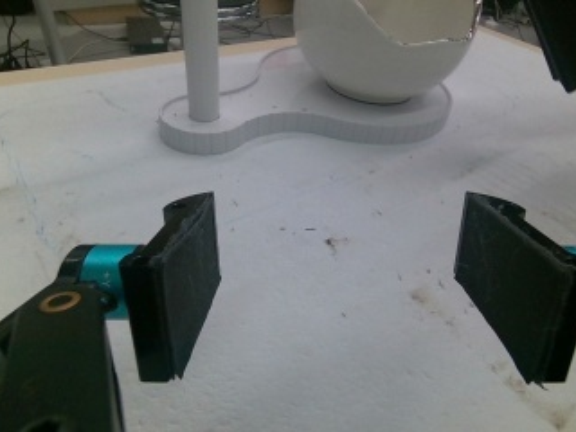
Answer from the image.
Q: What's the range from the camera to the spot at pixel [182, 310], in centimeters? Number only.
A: 8.2
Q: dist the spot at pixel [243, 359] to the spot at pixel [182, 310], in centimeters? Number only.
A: 8.1
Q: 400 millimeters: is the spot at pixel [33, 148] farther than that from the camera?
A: No.
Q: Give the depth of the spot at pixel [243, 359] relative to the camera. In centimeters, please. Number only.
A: 15.4
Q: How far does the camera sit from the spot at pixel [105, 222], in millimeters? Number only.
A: 202
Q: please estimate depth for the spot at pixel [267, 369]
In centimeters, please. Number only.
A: 15.1
